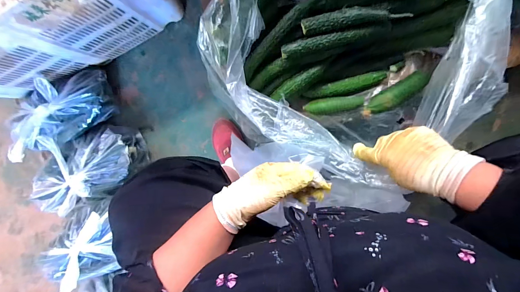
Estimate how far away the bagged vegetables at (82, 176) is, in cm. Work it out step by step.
Endpoints: (30, 197), (146, 144)
Physical span ≈ 39.1 cm
Apparent span = √((146 - 30)² + (197 - 144)²) = 128 px
Focal length ≈ 250 px
Depth = focal length × physical span / apparent span = 250 × 39.1 / 128 = 76.4 cm
